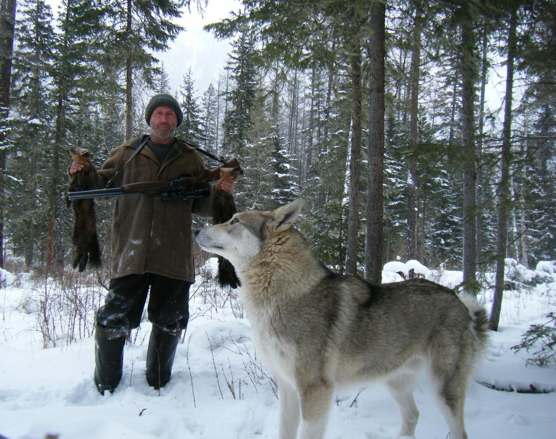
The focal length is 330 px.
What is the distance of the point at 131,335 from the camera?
5043 millimetres

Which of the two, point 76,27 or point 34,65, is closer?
point 76,27

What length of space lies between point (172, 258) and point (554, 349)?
4782 millimetres

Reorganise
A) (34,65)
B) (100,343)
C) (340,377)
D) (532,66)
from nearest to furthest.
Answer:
(340,377) < (100,343) < (532,66) < (34,65)

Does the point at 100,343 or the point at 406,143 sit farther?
the point at 406,143

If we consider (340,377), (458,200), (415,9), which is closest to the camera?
(340,377)

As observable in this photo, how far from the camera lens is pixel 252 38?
5.63m

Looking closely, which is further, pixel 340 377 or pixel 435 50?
pixel 435 50

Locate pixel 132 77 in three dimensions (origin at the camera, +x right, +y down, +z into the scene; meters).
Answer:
(-4.30, -4.21, 9.77)

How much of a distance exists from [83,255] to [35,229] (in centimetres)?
1885

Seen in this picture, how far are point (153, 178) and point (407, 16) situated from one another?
4444mm

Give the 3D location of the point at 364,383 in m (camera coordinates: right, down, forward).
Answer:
(0.72, 1.35, 2.72)

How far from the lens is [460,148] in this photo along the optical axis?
381 cm

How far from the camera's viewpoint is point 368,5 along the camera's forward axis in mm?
4598

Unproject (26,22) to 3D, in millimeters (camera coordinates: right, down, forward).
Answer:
(-11488, -8990, 15117)

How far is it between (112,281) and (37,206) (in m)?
17.4

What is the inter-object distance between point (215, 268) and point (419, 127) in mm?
14074

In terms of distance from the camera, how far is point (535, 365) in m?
4.18

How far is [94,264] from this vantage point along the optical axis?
136 inches

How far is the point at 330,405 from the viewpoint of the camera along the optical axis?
2494mm

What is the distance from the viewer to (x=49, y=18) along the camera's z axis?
50.4ft

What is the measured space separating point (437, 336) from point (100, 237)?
619 inches

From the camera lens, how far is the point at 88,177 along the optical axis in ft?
10.6
